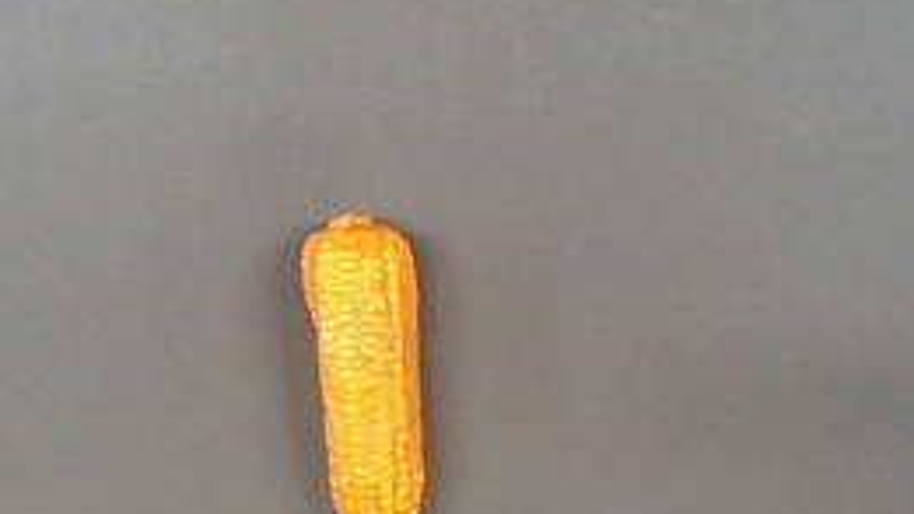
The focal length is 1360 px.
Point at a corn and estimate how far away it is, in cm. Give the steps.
Pixel: (362, 281)
Opposite edges: (319, 391), (416, 380)
Span in pixels = sqrt((416 - 319)^2 + (391 - 380)^2) = 98 px
True span: about 3.7 cm
Depth = focal length * true span / span in pixels = 1360 * 3.7 / 98 = 51.3 cm
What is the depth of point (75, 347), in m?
0.551
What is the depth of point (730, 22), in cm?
51.5
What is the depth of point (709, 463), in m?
0.556
